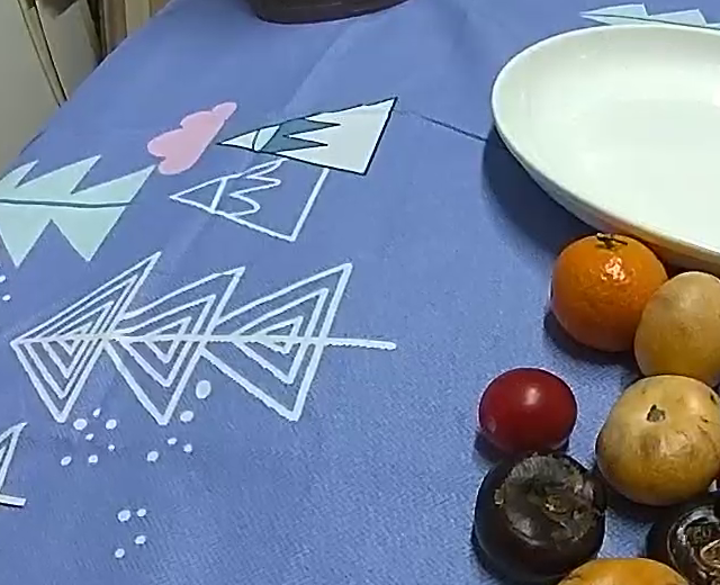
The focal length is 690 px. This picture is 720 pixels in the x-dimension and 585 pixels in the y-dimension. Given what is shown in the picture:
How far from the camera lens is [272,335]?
0.29 meters

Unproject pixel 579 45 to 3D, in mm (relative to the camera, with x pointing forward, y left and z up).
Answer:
(398, -128, 158)

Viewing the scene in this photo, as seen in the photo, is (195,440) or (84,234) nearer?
(195,440)

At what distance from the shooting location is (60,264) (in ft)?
1.20

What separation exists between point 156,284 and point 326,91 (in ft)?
0.65

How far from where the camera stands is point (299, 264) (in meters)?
0.32

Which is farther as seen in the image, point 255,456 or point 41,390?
point 41,390

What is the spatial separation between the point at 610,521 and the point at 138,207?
0.31 m

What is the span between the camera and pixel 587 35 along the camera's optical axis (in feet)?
1.31

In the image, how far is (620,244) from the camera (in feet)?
0.80

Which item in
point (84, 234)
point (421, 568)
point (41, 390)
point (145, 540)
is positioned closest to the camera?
point (421, 568)

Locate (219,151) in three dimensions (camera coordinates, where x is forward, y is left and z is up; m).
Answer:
(0.420, 0.088, 0.089)

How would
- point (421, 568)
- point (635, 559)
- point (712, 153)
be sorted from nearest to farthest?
point (635, 559), point (421, 568), point (712, 153)

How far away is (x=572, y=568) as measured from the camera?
0.595 feet

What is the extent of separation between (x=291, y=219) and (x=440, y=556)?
20.0cm

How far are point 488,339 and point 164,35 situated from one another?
49.7 cm

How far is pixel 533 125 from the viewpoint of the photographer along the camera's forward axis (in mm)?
356

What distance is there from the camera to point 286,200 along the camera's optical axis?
36.5 centimetres

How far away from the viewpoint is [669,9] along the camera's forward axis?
0.53 m

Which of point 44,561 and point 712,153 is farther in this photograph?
point 712,153

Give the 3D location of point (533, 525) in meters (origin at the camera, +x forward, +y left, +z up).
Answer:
(0.185, -0.049, -0.067)

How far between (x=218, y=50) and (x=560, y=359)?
0.43 m

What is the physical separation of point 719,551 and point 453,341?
0.13 m
